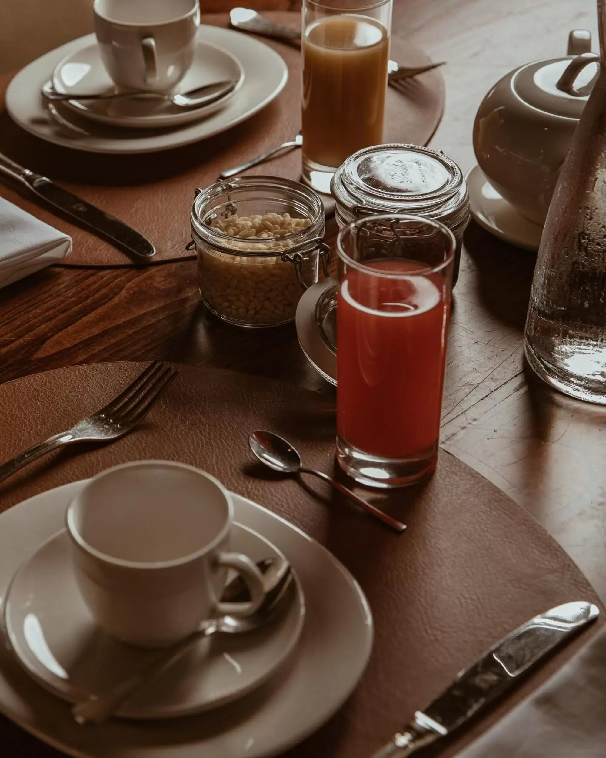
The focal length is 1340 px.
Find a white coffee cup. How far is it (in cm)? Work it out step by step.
Location: (155, 552)
Edge pixels: (104, 471), (202, 620)
Apparent size = √((202 - 104)² + (620 - 471)²) = 178 px
True size ≈ 8.1 cm
Distance = focal length · true size / apparent size = 1340 · 8.1 / 178 = 61.0 cm
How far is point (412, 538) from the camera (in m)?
0.679
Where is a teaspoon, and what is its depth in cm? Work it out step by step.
Location: (175, 98)
Edge pixels: (43, 94), (234, 88)
Apparent size = √((234 - 43)² + (94 - 88)²) = 191 px
True size ≈ 15.0 cm
Distance = focal length · true size / apparent size = 1340 · 15.0 / 191 = 105.2 cm
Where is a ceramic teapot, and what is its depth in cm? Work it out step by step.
Location: (534, 125)
Edge pixels: (504, 196), (576, 29)
Apparent size = √((576 - 504)² + (196 - 29)²) = 182 px
True size ≈ 11.9 cm
Distance = focal length · true size / apparent size = 1340 · 11.9 / 182 = 87.6 cm
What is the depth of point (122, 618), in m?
0.590
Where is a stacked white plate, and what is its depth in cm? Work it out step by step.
Location: (144, 112)
Edge pixels: (8, 112), (285, 80)
Apparent size = √((285 - 8)² + (112 - 80)²) = 279 px
True size ≈ 21.8 cm
Distance = focal length · true size / apparent size = 1340 · 21.8 / 279 = 104.7 cm
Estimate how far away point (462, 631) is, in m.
0.633
